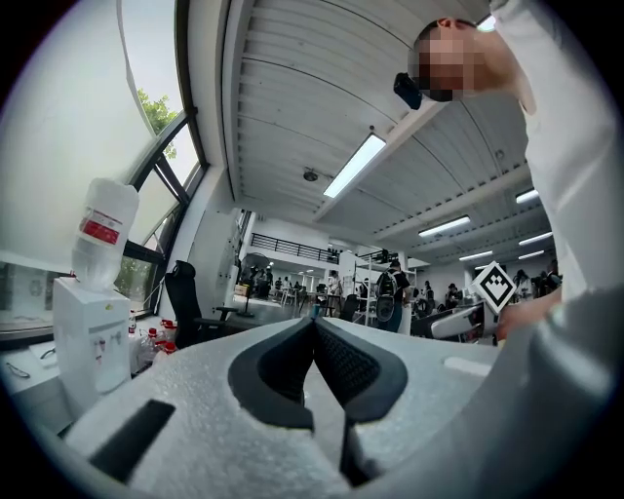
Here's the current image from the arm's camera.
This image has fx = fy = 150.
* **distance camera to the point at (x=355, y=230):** 4.05 m
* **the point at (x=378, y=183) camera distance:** 2.26 m
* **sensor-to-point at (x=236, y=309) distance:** 1.49 m
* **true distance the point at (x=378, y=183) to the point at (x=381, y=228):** 1.77 m
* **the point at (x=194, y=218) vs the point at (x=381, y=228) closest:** the point at (x=194, y=218)
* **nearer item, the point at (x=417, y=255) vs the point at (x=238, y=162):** the point at (x=238, y=162)
